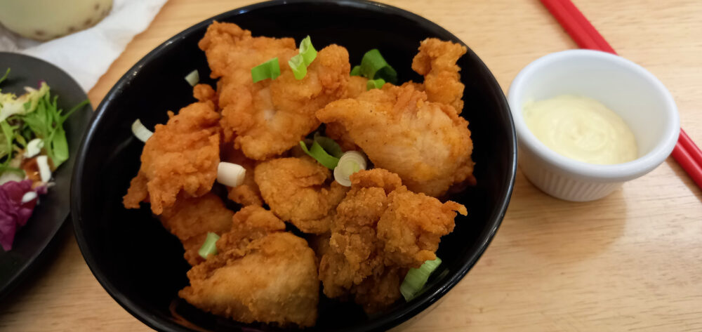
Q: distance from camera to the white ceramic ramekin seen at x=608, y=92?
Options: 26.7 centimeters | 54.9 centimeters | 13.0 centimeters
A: 26.7 centimeters
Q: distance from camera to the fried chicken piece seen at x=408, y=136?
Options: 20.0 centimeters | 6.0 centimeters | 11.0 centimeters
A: 20.0 centimeters
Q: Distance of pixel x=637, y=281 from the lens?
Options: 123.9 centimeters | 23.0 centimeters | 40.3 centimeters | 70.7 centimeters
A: 23.0 centimeters
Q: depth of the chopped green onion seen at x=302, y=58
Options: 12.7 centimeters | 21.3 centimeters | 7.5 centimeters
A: 21.3 centimeters
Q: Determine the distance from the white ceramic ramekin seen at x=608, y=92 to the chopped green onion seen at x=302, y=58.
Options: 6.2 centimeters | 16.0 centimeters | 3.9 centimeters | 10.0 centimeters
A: 16.0 centimeters
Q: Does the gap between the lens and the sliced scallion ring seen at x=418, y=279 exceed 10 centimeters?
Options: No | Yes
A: Yes
